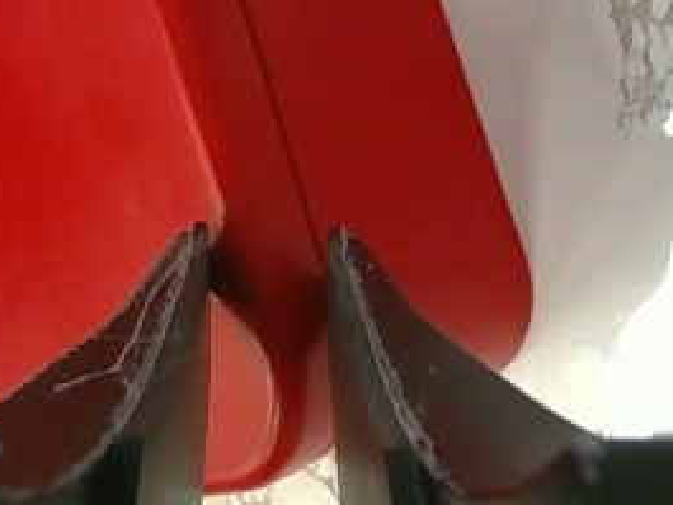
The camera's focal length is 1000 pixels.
**What is the direct line distance between the spot at pixel <361, 191> and the spot at pixel <194, 26>?
A. 0.062 meters
B. 0.039 meters
C. 0.155 meters
D. 0.098 meters**
B. 0.039 meters

**Estimate depth: the spot at pixel <41, 356>.
A. 0.396 meters
B. 0.825 meters
C. 0.190 meters
D. 0.091 meters**
C. 0.190 meters

**The spot at pixel <140, 3> is it farther from camera than the spot at pixel <643, 328>?
A. No
B. Yes**
A. No

**Distance, the spot at pixel <41, 356> to the spot at pixel <643, 328>?
A. 0.111 meters
B. 0.214 meters**
A. 0.111 meters

**how far away is the spot at pixel <69, 95> from the camera in this shot
A. 0.168 meters
B. 0.248 meters**
A. 0.168 meters

**What is the distance between the camera and the spot at pixel <234, 189>?
A. 0.148 meters
B. 0.075 meters**
A. 0.148 meters

**Distance of the spot at pixel <194, 26> from the lens?
A. 0.297 meters
B. 0.148 meters
C. 0.599 meters**
B. 0.148 meters

